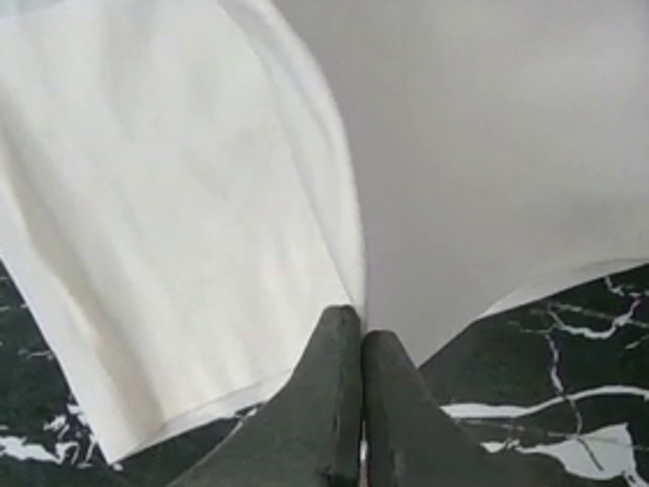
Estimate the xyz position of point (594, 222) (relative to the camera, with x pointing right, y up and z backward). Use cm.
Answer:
(6.2, 0.5, -20.5)

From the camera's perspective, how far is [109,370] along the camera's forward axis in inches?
9.27

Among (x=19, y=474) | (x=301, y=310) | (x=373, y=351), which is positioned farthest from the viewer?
(x=19, y=474)

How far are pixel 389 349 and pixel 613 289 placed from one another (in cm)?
9.9

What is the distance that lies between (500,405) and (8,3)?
160 millimetres

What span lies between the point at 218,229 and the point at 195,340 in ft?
0.10

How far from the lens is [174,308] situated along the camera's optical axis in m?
0.23

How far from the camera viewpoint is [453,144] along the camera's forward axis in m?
0.20

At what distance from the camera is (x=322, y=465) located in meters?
0.09

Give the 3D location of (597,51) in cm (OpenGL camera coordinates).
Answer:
(6.1, 4.3, -19.9)

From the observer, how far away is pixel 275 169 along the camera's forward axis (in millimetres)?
223

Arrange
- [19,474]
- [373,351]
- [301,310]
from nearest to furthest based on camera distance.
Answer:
[373,351] < [301,310] < [19,474]

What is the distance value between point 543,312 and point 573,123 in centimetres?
4.6

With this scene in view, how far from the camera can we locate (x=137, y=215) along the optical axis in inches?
9.21

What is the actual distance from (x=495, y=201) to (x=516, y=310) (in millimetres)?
29

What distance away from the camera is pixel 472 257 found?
201 millimetres

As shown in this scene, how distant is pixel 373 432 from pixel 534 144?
11.8 centimetres

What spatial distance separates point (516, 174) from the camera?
203 millimetres

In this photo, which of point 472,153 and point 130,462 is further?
point 130,462

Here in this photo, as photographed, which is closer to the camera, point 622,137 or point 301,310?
point 622,137

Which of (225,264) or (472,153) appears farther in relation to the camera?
(225,264)

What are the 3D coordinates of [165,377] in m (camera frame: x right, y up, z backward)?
(-0.041, -0.035, -0.238)

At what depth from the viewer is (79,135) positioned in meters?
0.23
